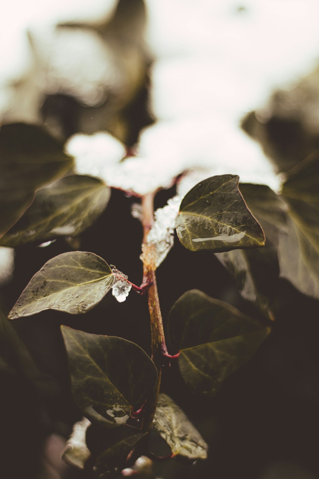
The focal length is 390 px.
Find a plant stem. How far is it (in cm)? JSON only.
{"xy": [153, 304], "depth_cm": 15.9}
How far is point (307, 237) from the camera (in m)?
0.229
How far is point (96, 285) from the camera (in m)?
0.152
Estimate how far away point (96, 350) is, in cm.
14.5
